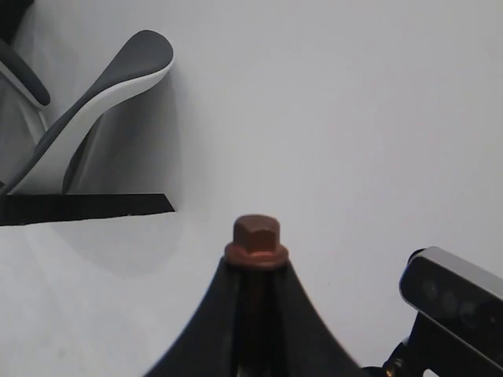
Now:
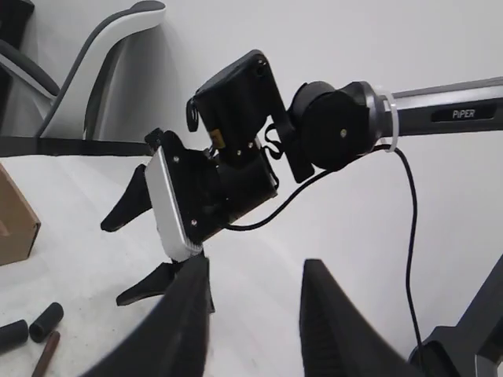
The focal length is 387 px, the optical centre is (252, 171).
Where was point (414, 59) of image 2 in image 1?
[447, 183]
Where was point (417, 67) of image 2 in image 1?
[449, 192]
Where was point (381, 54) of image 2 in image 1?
[410, 166]
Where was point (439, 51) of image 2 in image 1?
[477, 182]
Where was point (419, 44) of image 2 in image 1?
[455, 168]
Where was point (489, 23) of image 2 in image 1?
out of view
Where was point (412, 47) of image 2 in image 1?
[446, 169]
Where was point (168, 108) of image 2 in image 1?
[164, 155]
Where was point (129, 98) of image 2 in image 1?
[123, 132]
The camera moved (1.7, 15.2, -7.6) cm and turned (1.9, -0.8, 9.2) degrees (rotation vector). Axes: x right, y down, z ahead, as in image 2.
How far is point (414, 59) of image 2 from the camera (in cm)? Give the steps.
In image 1: (447, 183)
Lens distortion: small
Without the rotation = (447, 183) rotated by (-1.9, 0.8, -9.2) degrees = (454, 164)
Shift in y = 164 − 59 = 105 px
Pixels from centre = 164 − 171 = -7 px
Depth = (focal length × move down − pixels from centre × move ahead) / shift = (387 × 15.2 − (-7) × (-7.6)) / 105 = (5882.4 − 53.2) / 105 = 5829.2 / 105 = 55.5 cm
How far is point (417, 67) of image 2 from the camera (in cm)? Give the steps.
In image 1: (449, 192)
Lens distortion: small
Without the rotation = (449, 192) rotated by (-1.9, 0.8, -9.2) degrees = (458, 173)
Shift in y = 173 − 67 = 106 px
Pixels from centre = 173 − 171 = 2 px
Depth = (focal length × move down − pixels from centre × move ahead) / shift = (387 × 15.2 − 2 × (-7.6)) / 106 = (5882.4 − (-15.2)) / 106 = 5897.6 / 106 = 55.6 cm
